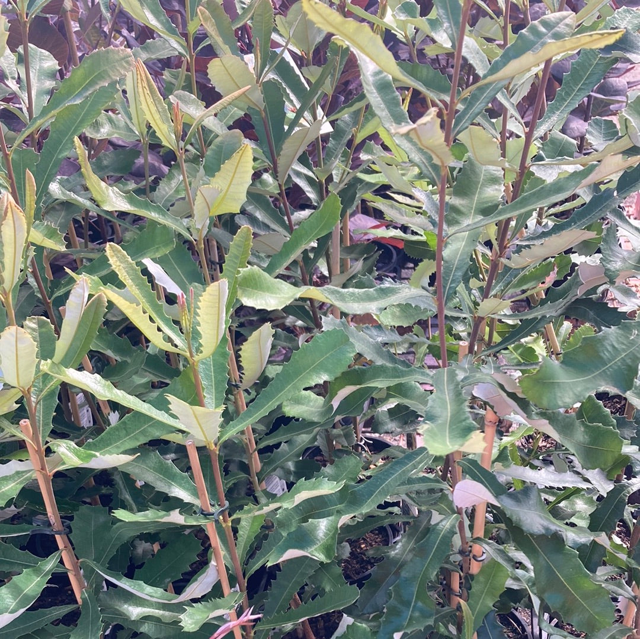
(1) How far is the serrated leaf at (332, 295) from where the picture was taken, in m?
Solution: That's 0.793 meters.
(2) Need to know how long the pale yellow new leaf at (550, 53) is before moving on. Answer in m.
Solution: Best guess, 0.124 meters.
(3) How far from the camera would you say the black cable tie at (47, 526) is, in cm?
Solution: I'd estimate 93.9 centimeters.
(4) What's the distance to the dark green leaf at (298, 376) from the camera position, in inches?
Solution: It's about 31.3 inches away.
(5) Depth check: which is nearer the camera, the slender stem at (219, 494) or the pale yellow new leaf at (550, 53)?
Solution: The pale yellow new leaf is in front.
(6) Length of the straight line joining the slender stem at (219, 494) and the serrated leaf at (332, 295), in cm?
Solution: Approximately 20.0 centimeters.
